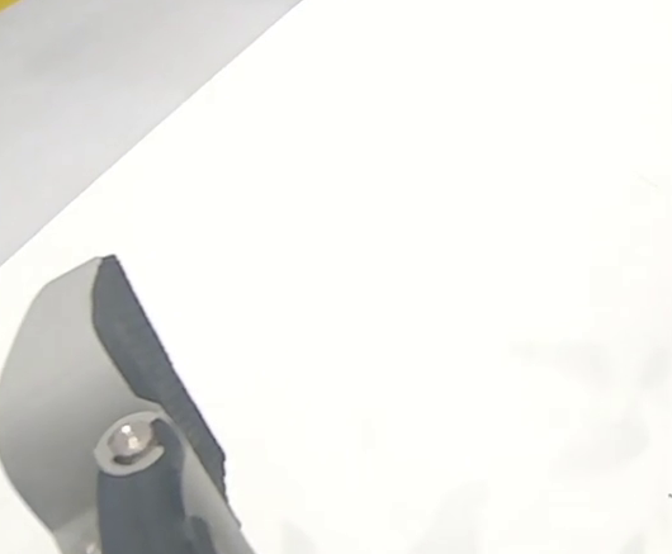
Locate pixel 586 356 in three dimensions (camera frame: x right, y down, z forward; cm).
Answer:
(11.5, 3.7, 26.7)

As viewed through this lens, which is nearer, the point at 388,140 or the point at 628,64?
the point at 388,140

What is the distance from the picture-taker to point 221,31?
5.766 ft

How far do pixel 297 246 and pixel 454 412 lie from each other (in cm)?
12.4

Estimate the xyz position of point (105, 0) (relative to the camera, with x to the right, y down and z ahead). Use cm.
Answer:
(-66.6, -80.9, 192.4)

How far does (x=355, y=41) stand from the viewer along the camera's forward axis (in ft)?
1.516

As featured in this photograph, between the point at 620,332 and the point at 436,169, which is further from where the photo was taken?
the point at 436,169

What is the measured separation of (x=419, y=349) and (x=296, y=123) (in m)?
0.186

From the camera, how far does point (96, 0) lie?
1.925m

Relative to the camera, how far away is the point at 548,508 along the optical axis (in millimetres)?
223

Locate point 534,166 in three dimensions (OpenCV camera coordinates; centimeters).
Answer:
(12.0, -6.8, 35.9)

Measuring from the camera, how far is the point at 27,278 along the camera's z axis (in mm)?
321

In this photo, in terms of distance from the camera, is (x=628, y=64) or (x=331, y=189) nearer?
(x=331, y=189)

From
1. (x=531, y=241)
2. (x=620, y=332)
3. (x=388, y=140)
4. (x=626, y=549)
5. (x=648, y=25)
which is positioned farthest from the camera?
(x=648, y=25)

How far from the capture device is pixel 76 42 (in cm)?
175.7

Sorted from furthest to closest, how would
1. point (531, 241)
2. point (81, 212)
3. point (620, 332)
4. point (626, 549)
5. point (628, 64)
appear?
point (628, 64) > point (81, 212) > point (531, 241) > point (620, 332) > point (626, 549)

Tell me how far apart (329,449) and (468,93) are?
27.4 centimetres

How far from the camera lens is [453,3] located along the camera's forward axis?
0.502 m

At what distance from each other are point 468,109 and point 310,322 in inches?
7.82

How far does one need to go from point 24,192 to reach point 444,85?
116.2 centimetres

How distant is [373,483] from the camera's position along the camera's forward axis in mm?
238

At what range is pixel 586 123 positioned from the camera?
1.269ft

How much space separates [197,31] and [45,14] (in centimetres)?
45.8
